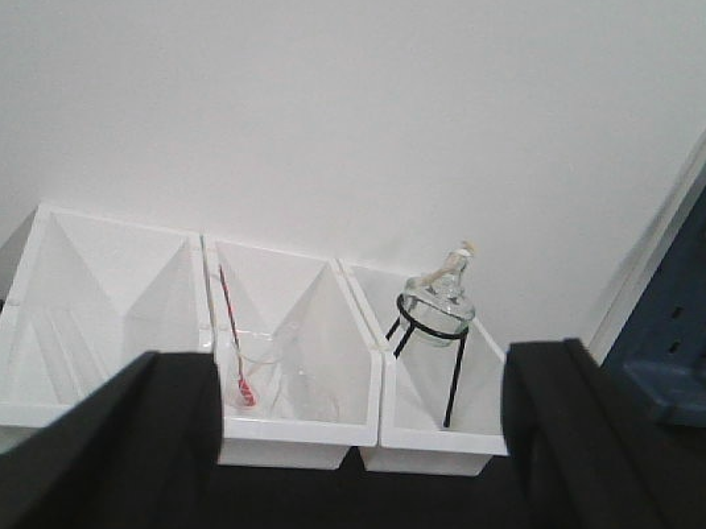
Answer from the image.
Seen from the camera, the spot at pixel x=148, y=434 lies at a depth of 9.3 cm.
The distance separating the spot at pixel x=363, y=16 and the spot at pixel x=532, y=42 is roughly 19.3 cm.
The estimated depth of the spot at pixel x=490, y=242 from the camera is 81.0 cm.
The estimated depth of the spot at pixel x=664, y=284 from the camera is 89.0 cm.
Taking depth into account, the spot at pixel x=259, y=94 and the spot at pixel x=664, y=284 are 60.6 cm apart.
